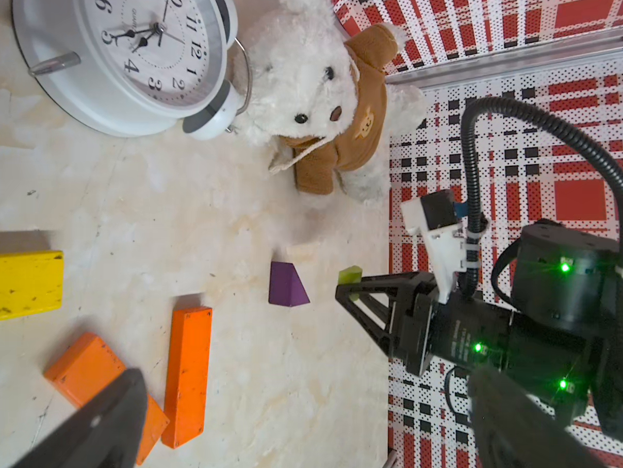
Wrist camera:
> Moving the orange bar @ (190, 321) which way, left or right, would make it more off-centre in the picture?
Left
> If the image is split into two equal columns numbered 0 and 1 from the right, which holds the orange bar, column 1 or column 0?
Column 1
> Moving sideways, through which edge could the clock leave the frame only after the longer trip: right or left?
Right
